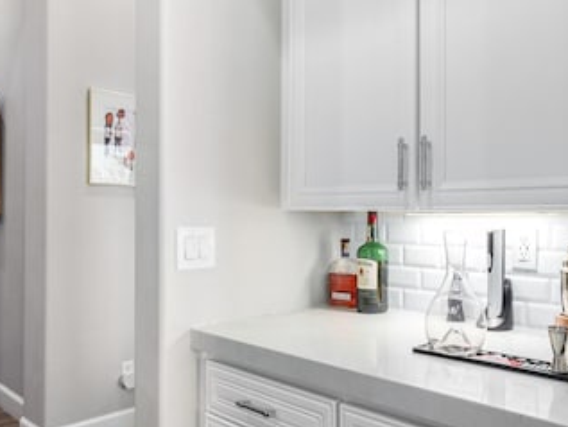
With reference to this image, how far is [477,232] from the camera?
1755 millimetres

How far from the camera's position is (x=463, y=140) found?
4.75 feet

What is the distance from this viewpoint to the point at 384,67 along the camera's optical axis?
1.65 meters

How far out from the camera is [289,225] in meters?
2.04

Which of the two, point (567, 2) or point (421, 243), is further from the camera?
point (421, 243)

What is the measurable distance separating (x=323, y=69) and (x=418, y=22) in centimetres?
39

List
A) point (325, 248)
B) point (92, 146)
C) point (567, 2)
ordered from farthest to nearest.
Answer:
point (92, 146) → point (325, 248) → point (567, 2)

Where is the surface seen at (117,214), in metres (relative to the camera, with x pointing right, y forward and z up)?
(-0.94, 3.53, -0.01)

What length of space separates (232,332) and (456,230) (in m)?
0.77

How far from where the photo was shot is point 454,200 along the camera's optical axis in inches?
57.9

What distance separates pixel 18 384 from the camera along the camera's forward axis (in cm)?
381

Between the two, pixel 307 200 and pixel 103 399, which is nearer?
pixel 307 200

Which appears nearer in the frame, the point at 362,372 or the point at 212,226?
the point at 362,372

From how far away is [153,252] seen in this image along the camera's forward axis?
1747 millimetres

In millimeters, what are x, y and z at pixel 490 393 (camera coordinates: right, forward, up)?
(396, 1051, -347)

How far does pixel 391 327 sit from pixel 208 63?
983 mm

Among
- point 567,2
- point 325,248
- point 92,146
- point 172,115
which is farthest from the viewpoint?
point 92,146

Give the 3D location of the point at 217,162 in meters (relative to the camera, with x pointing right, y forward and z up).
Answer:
(-0.19, 1.85, 0.16)

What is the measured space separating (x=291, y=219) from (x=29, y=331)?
2037 millimetres

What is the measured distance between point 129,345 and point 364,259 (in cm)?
203

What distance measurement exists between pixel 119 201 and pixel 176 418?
2.03 metres

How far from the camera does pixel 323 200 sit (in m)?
1.86

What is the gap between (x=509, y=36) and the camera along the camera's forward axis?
1.34m
